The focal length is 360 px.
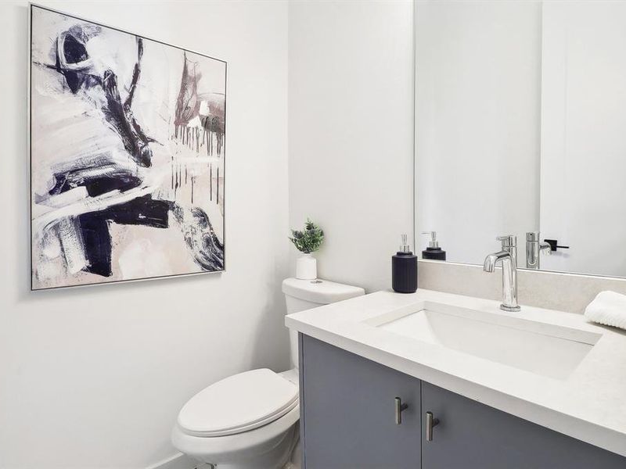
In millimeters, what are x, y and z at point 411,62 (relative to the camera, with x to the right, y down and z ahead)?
(369, -642, 1339)

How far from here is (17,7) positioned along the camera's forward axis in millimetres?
1107

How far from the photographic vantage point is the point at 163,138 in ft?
4.60

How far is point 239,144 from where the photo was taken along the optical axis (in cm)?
166

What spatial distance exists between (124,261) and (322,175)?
2.97 feet

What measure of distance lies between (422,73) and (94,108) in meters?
1.18

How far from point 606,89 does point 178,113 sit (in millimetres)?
1406

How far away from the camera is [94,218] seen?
4.07ft

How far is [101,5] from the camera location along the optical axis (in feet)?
4.09

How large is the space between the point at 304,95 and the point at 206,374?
4.52 feet

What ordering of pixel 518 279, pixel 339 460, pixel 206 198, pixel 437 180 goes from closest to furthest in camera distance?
pixel 339 460 < pixel 518 279 < pixel 437 180 < pixel 206 198

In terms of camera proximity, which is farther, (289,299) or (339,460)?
(289,299)

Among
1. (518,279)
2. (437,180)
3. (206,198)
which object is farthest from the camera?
(206,198)

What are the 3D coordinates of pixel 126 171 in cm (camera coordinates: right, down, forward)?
(-69, -23, 131)

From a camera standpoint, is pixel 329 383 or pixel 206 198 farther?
pixel 206 198

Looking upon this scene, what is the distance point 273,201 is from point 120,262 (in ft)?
2.49

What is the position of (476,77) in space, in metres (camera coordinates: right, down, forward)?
(0.54, -0.52, 1.19)

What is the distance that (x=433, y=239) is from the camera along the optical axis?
1301 millimetres

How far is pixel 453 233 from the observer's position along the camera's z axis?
126 centimetres

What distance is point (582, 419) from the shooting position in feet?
1.59

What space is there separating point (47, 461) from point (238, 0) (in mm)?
1962

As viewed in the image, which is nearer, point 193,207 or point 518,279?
point 518,279

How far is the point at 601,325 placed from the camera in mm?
857
